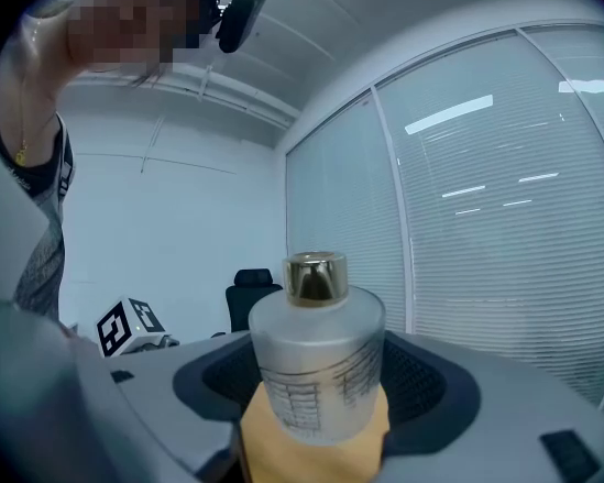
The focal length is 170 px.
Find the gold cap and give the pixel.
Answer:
(317, 281)

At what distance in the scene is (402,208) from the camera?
0.740 meters

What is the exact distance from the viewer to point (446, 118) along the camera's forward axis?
0.534 meters

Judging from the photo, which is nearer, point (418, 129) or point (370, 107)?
point (418, 129)

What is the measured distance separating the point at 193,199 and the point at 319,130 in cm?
129.3

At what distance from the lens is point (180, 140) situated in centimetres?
136.6

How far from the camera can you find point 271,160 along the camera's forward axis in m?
1.900

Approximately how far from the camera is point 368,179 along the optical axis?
0.913 metres

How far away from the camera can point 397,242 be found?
0.761 metres

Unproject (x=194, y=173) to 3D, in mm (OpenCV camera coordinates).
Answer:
(-1051, -660, 1425)

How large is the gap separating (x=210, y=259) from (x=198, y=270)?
14.5 centimetres

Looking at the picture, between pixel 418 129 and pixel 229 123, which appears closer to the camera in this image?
pixel 418 129

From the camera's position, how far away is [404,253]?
72.3cm

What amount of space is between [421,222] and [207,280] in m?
1.649

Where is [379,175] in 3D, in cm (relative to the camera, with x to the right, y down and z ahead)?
(43.4, -38.4, 85.5)

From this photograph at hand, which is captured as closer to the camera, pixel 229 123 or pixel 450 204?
pixel 450 204

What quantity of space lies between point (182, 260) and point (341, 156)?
60.30 inches

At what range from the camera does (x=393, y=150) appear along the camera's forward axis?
778mm
